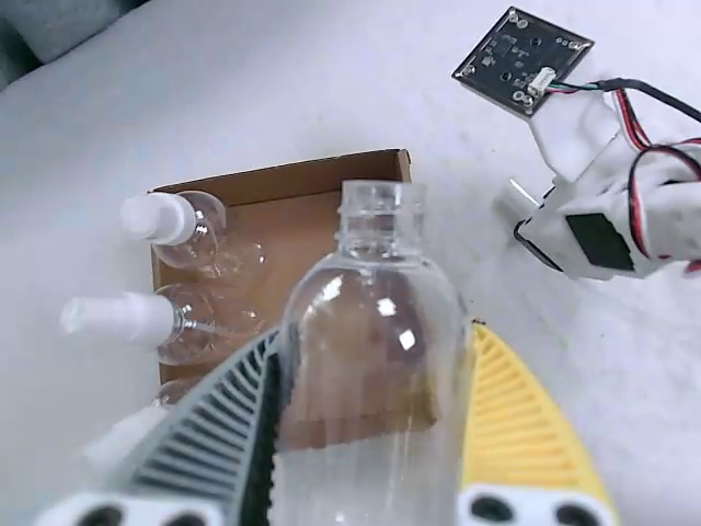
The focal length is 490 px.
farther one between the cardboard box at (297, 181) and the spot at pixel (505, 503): cardboard box at (297, 181)
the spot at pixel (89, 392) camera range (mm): 337
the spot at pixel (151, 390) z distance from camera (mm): 335
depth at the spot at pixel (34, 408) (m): 0.340
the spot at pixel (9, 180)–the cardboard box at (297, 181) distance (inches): 8.9
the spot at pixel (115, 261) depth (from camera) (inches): 13.9
